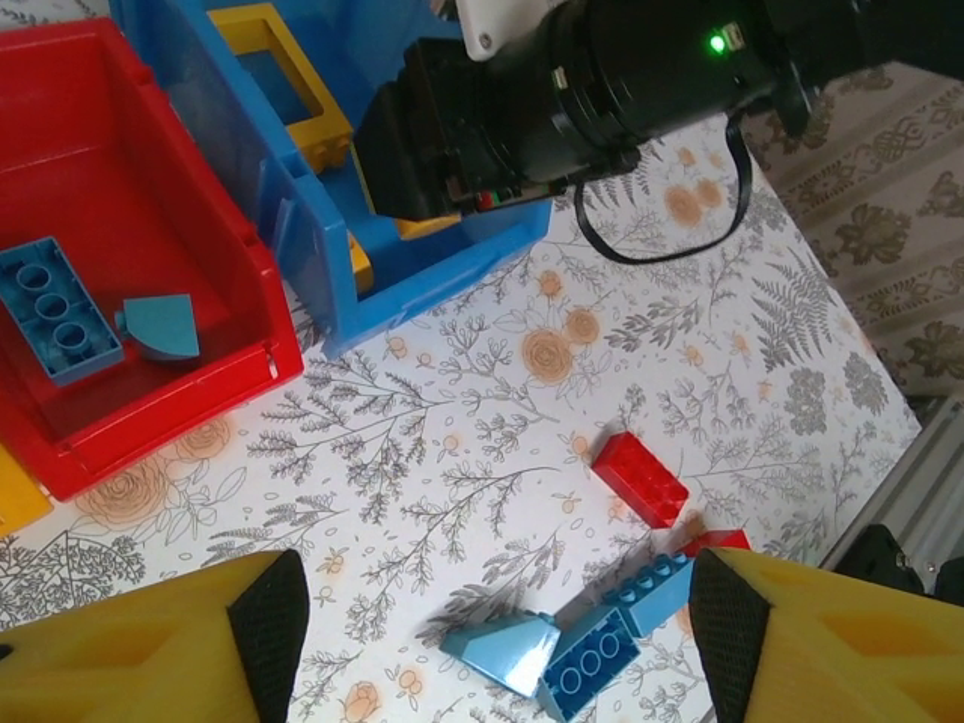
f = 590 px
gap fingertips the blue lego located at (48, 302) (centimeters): 27.6
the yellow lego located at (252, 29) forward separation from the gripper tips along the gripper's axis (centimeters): 33.7
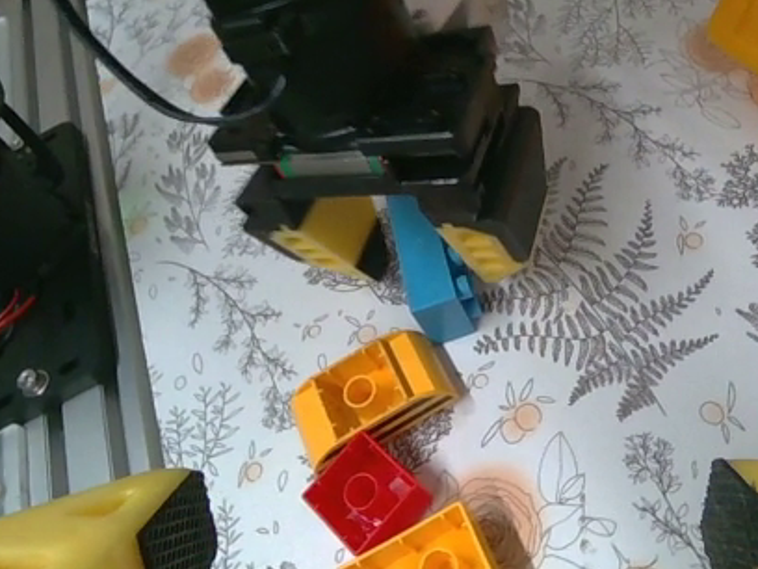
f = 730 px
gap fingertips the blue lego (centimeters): 19.2
